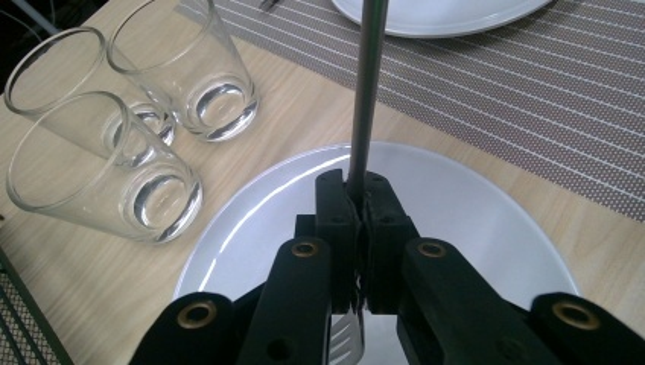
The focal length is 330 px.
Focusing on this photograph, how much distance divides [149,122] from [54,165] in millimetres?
98

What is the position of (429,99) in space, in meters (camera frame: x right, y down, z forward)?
(0.075, -0.058, 0.229)

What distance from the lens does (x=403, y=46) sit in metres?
0.26

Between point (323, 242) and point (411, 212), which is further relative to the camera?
point (411, 212)

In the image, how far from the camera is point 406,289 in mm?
78

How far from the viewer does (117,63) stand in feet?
0.67

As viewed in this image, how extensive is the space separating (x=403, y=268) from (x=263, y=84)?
0.768ft

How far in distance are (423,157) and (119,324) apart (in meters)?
0.22

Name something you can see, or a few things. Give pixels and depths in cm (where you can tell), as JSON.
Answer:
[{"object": "white plate", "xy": [473, 221], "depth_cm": 17.2}, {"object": "metal utensil", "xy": [365, 92]}]

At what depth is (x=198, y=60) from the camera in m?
0.20

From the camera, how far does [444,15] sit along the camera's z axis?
25.2cm

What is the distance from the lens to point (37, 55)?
0.23 meters

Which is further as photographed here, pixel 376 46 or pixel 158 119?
pixel 158 119

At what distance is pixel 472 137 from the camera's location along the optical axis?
209 millimetres

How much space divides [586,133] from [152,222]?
0.873 ft

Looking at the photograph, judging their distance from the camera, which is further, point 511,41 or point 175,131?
point 175,131

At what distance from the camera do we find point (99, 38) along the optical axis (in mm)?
212

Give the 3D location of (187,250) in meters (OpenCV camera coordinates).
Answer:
(-0.092, 0.046, 0.225)
